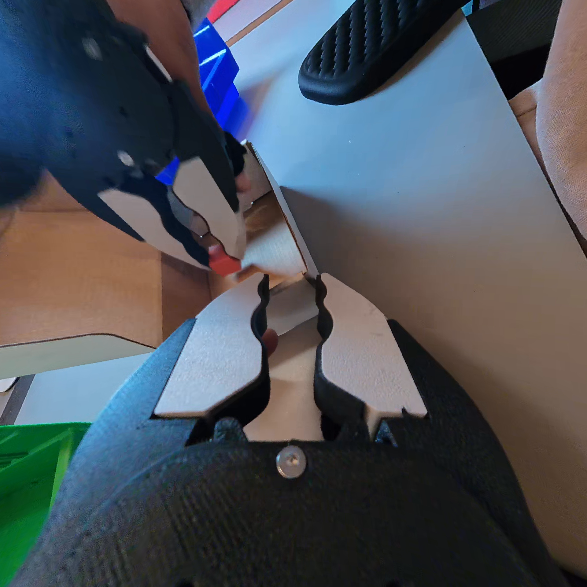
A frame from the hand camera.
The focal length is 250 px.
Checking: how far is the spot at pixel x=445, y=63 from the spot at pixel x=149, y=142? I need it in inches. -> around 10.0 in
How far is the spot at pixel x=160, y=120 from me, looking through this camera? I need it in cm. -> around 11.7 cm
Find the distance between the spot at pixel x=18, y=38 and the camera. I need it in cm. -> around 6.7 cm
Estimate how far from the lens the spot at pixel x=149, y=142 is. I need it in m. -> around 0.124 m
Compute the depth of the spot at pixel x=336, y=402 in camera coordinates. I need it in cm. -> around 7.0 cm
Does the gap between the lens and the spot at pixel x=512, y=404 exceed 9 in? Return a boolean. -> false
